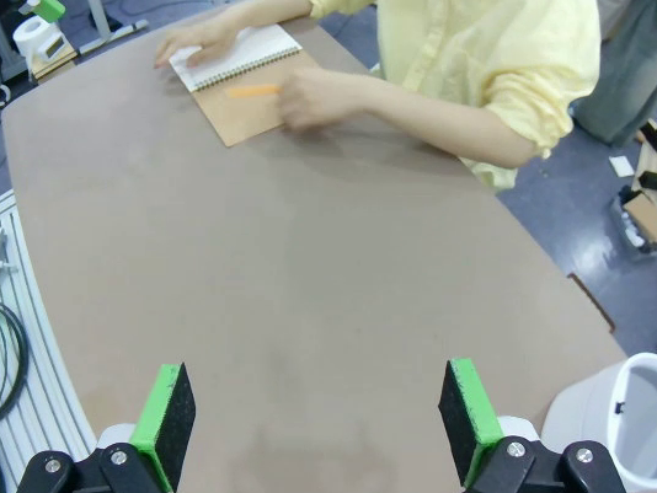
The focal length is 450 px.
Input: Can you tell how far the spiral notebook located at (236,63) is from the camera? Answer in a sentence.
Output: The image puts the spiral notebook located at (236,63) at a depth of 69.2 cm.
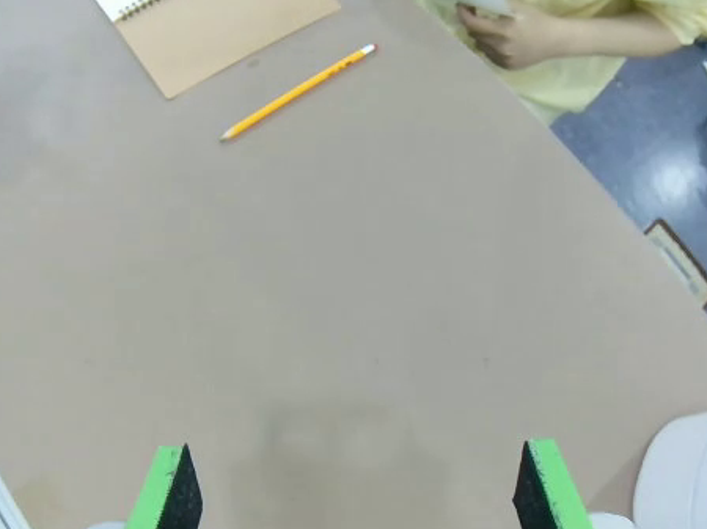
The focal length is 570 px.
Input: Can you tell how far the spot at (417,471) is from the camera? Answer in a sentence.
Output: The image puts the spot at (417,471) at a depth of 41.8 cm.
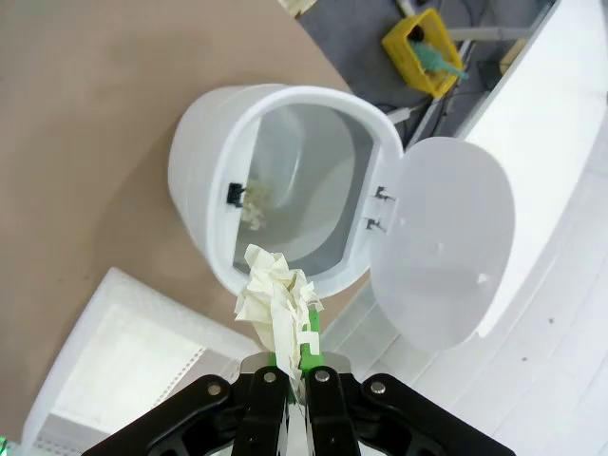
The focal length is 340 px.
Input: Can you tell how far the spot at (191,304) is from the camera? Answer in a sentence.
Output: The image puts the spot at (191,304) at a depth of 33.6 cm.
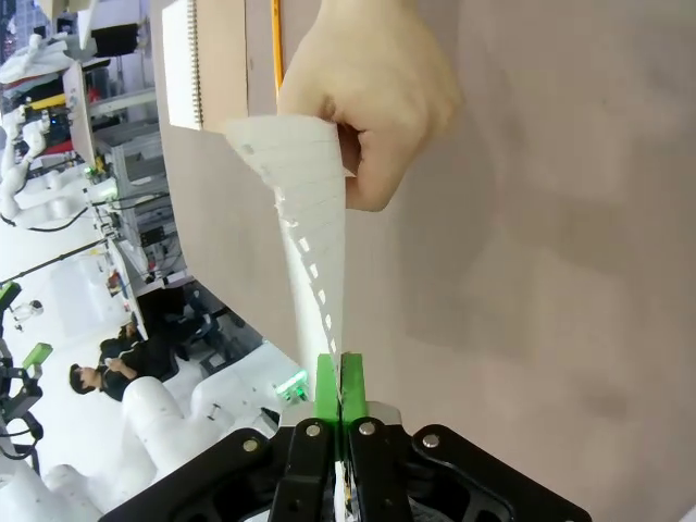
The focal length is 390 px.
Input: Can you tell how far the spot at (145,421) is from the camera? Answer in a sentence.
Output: The image puts the spot at (145,421) at a depth of 67.4 cm.
